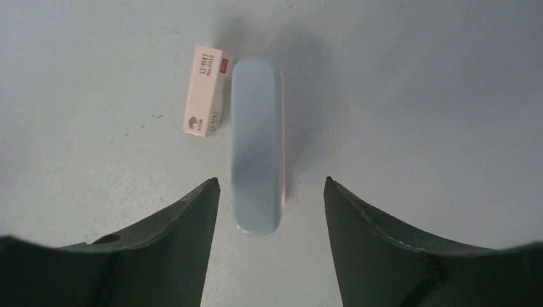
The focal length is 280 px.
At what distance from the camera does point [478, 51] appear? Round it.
About 7 inches
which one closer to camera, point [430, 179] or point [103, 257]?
Point [103, 257]
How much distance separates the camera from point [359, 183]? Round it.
About 8 inches
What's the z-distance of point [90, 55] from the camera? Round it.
About 8 inches
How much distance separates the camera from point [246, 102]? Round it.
About 6 inches
